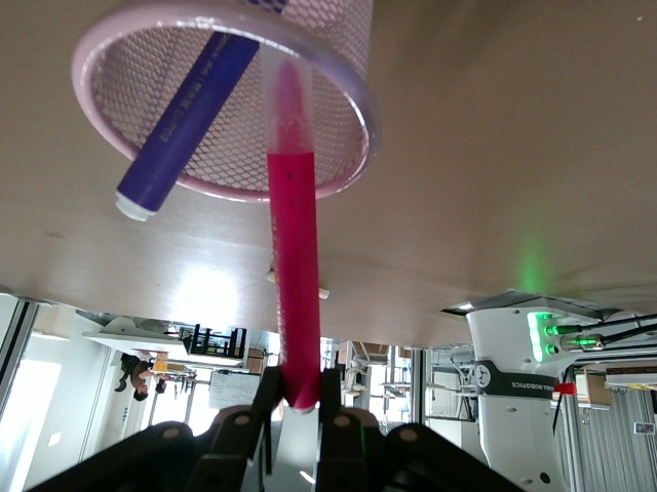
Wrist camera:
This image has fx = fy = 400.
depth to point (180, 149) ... 0.127 m
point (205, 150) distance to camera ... 0.157 m
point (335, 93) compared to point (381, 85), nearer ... point (335, 93)
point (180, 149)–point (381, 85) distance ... 0.143 m
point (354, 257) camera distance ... 0.518 m
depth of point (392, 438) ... 0.109 m
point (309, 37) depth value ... 0.086 m
